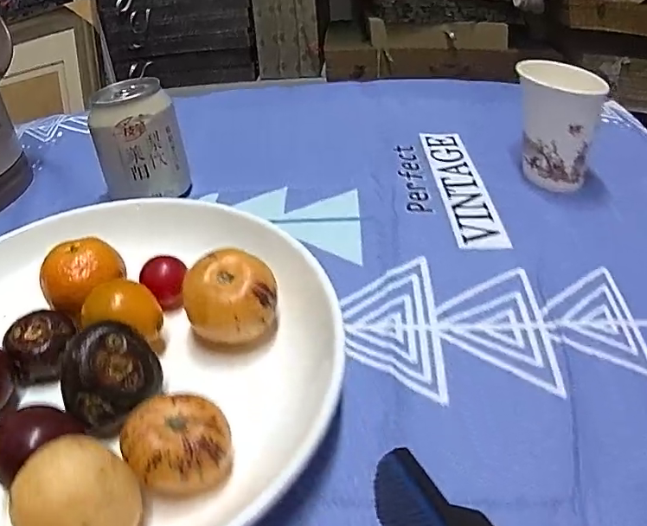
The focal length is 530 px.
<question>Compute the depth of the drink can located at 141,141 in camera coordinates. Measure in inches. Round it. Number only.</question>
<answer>14</answer>
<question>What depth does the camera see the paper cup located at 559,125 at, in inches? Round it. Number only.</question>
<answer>14</answer>
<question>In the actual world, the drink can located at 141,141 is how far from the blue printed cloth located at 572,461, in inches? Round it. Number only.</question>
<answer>13</answer>
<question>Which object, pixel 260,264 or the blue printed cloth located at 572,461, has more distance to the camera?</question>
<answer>pixel 260,264</answer>
